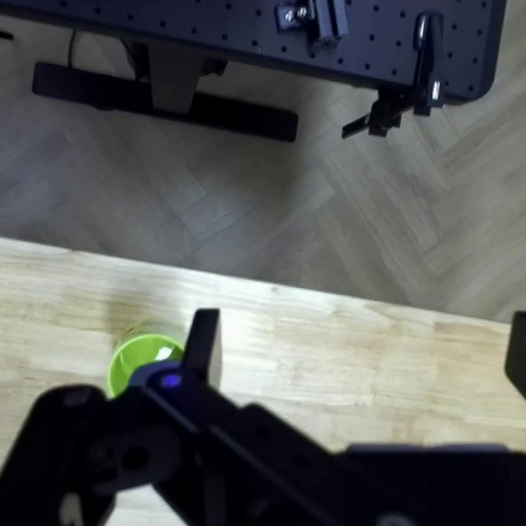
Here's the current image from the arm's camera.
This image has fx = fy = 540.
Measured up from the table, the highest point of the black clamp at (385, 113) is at 8 centimeters.
